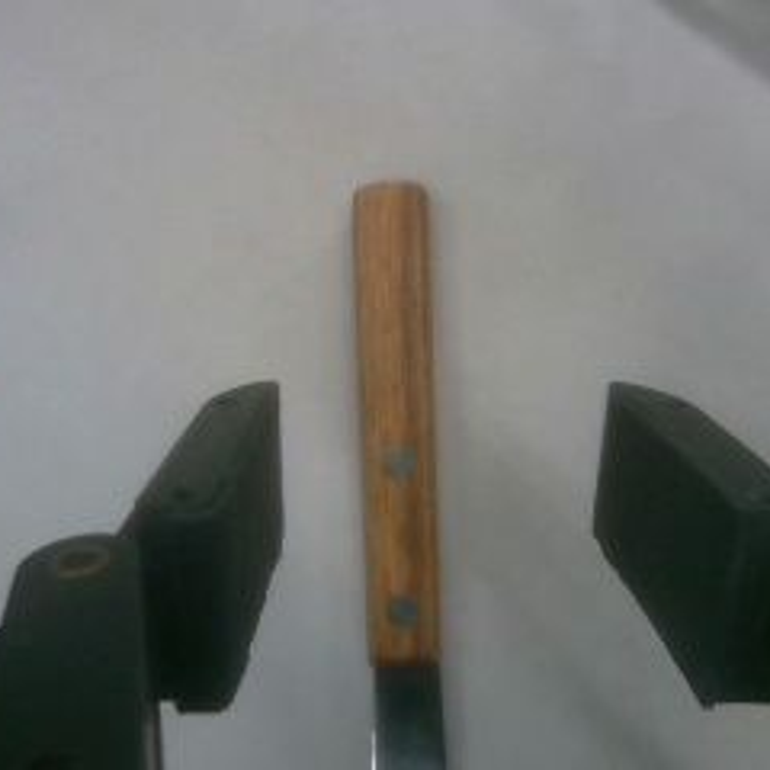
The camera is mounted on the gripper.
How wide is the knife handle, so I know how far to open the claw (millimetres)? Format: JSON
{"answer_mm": 14}

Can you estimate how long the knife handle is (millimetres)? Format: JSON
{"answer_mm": 97}

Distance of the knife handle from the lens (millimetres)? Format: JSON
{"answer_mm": 150}

